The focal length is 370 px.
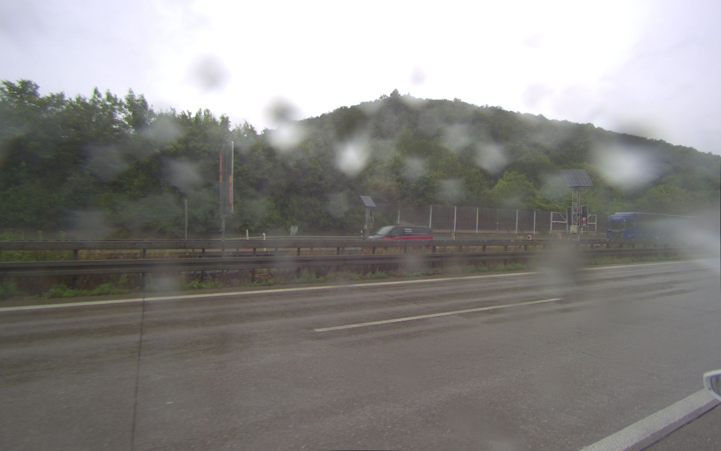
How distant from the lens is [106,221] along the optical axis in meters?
29.3

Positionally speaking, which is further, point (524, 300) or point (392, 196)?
point (392, 196)

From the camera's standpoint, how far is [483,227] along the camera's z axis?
5056 centimetres

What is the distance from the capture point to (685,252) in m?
23.4

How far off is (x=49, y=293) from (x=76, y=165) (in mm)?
28840

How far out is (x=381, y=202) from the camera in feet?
148

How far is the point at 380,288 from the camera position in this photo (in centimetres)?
1202

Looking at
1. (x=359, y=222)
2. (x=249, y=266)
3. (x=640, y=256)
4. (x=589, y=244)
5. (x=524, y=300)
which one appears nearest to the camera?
(x=524, y=300)

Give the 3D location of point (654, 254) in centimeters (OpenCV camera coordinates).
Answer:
(1686, 146, 2140)

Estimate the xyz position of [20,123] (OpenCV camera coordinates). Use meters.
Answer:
(-24.66, -7.20, 26.60)

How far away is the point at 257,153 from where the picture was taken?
37160mm

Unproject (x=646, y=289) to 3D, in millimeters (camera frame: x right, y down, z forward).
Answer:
(7477, 1555, 9747)

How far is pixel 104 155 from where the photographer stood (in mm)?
31696

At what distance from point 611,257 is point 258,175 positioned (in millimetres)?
30139

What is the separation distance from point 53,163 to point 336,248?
31.7m

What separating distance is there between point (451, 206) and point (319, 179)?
1845cm

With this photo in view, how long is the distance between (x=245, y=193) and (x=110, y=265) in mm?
29146

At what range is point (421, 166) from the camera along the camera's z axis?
45.8 meters

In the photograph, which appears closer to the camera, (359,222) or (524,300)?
(524,300)

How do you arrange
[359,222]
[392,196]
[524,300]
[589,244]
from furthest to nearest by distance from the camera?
[392,196]
[359,222]
[589,244]
[524,300]

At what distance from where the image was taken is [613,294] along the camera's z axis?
8.94 metres

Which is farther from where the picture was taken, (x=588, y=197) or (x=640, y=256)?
(x=588, y=197)

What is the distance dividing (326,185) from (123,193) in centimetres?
1838
